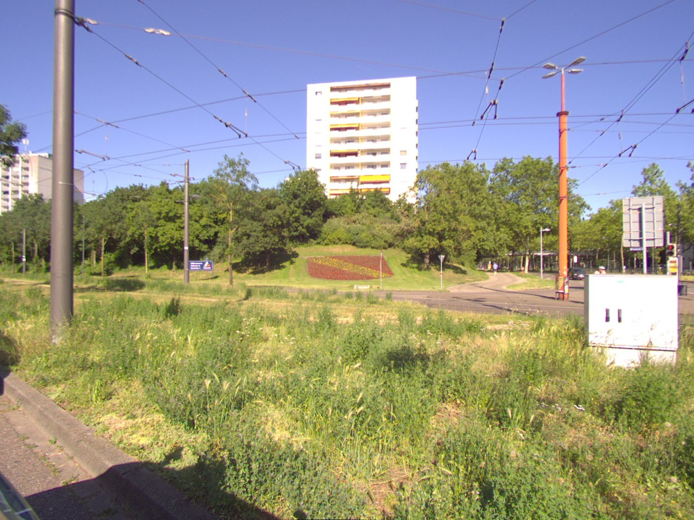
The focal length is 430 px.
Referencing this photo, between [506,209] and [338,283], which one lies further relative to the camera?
[506,209]

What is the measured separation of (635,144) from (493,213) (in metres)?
58.8

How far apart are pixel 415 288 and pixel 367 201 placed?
28893mm

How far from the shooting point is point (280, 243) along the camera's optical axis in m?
44.1

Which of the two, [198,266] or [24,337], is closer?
[24,337]

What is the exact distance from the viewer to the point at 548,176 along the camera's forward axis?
71466mm

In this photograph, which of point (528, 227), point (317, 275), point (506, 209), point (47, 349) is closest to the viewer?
point (47, 349)

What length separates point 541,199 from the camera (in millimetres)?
68223

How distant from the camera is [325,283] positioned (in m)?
41.5

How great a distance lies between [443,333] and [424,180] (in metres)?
43.2

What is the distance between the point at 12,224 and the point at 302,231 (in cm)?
3560

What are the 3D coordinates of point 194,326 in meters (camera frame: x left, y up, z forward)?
(2.61, -1.10, 7.32)

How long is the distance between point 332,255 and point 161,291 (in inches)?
1180

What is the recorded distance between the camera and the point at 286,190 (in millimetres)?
51940

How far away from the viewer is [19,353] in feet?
18.8

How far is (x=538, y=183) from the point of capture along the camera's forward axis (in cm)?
6985

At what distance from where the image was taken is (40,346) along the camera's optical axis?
641cm

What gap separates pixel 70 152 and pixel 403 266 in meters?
43.5

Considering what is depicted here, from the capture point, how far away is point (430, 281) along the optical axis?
4477cm

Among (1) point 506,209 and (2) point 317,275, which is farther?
(1) point 506,209

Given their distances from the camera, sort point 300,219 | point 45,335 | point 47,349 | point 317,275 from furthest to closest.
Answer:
point 300,219 > point 317,275 > point 45,335 > point 47,349

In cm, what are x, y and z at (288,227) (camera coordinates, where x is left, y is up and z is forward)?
(635, 347, 4666)

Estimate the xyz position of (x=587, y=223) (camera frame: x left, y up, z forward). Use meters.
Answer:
(-43.21, 6.34, 79.69)
